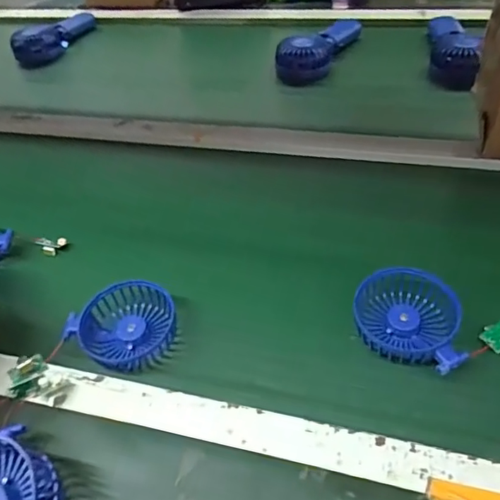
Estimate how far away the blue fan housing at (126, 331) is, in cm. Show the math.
Edge pixels: (62, 331), (177, 330)
Physical span ≈ 11.1 cm
Span in pixels = √((177 - 62)² + (331 - 330)²) = 115 px
Focal length ≈ 510 px
Distance = focal length · physical span / span in pixels = 510 · 11.1 / 115 = 49.2 cm
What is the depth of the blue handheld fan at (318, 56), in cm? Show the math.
Edge pixels: (275, 62), (360, 34)
Physical span ≈ 14.4 cm
Span in pixels = √((360 - 275)² + (62 - 34)²) = 89 px
Distance = focal length · physical span / span in pixels = 510 · 14.4 / 89 = 82.5 cm
